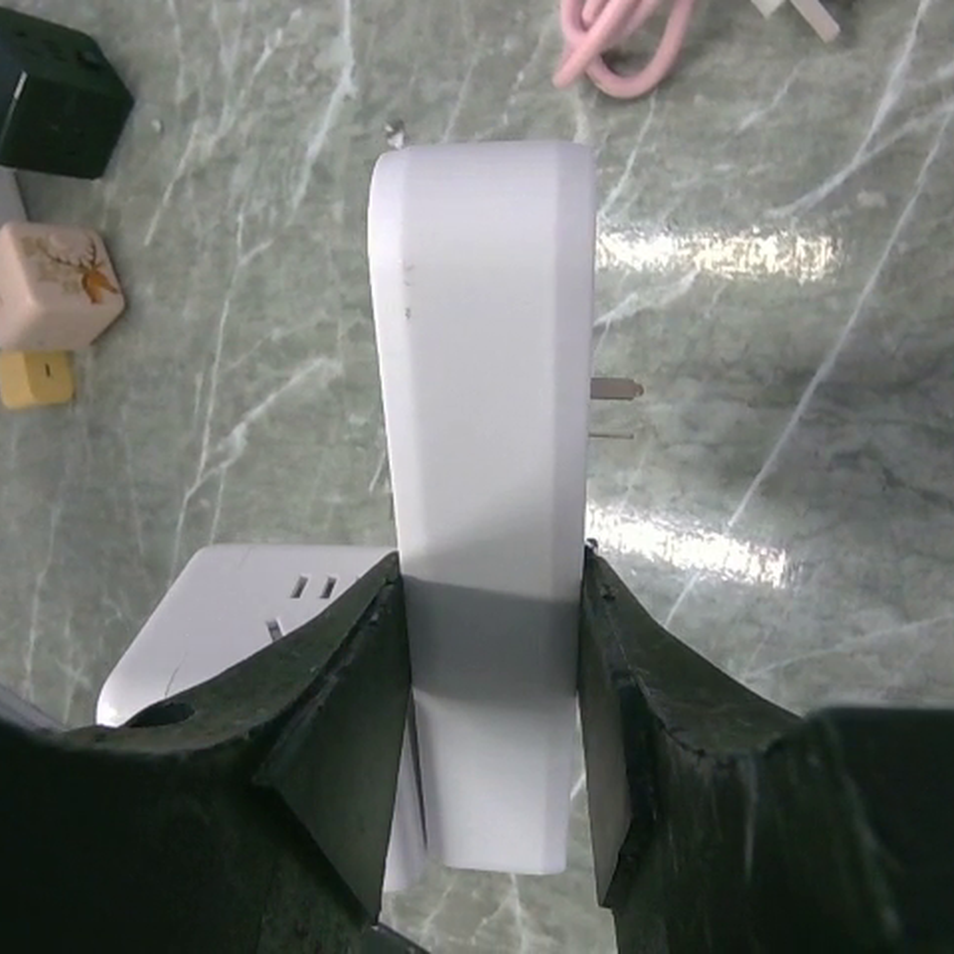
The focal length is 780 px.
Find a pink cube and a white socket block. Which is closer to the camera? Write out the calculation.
Pink cube: at (44, 283), depth ≈ 43.4 cm
White socket block: at (481, 227), depth ≈ 10.0 cm
Depths: 10.0 < 43.4
Closer: white socket block
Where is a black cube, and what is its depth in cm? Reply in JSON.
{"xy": [40, 94], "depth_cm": 40.4}
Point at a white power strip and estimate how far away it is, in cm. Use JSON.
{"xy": [235, 597], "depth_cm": 16.3}
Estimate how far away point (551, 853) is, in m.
0.16
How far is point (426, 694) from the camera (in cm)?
13.9
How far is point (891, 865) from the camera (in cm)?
3.0
